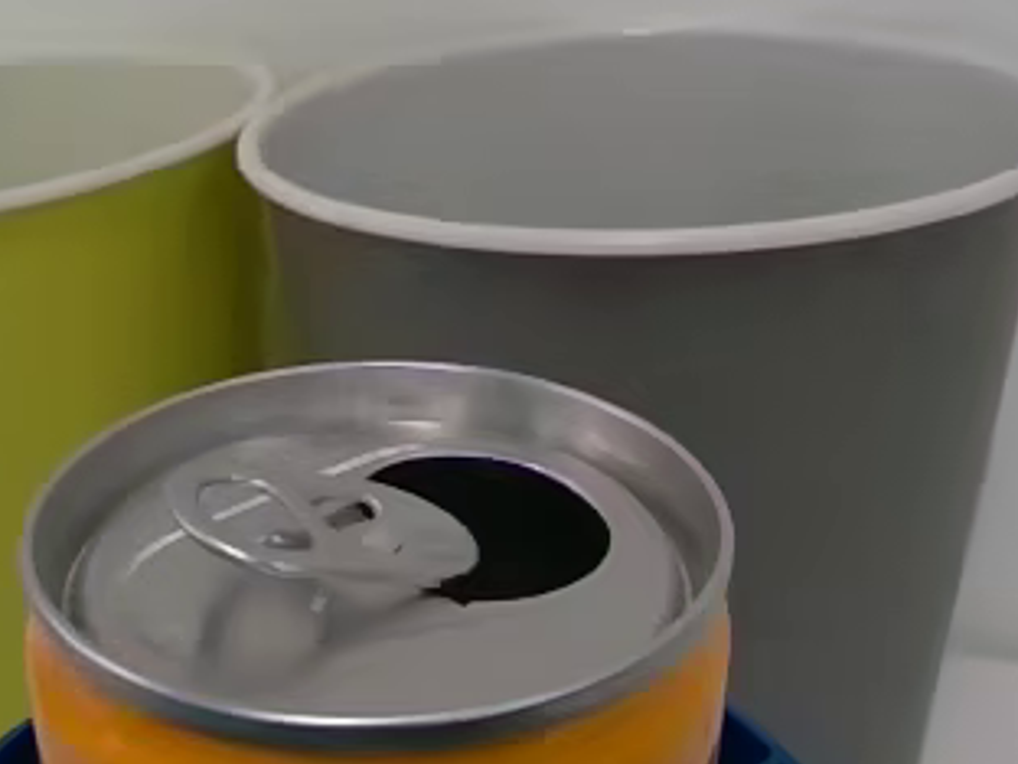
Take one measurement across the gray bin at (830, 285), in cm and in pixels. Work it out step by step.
True size ≈ 17.7 cm
Edge pixels: (278, 313), (979, 481)
Size in pixels = √((979 - 278)² + (481 - 313)²) = 721 px
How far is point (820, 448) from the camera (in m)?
0.27
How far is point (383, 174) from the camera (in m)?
0.40
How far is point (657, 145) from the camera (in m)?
0.42
